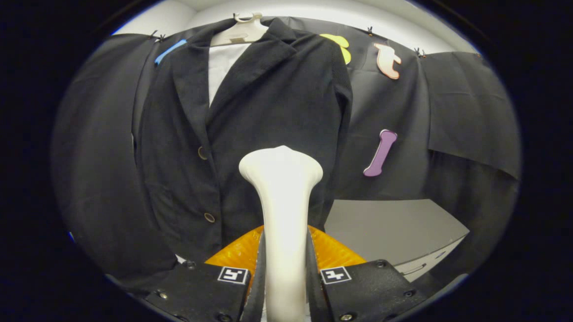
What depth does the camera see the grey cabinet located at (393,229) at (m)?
0.324

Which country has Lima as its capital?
Peru

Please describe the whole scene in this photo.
A dark jacket hangs on a light-coloured hanger in front of black cloth, with a few colourful shapes on or near the cloth. In front of it, a gripper with square black-and-white markers holds a white object with a long handle and a wide head. A grey cabinet-like piece of furniture stands at the lower right.

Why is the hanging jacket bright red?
The hanging jacket isn't bright red; it is dark, close to black.

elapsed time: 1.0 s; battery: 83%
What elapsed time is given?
1.0 s

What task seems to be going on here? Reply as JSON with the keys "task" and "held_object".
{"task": "possibly steaming or tending a hanging jacket", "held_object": "white tool with a long handle and a wide head"}

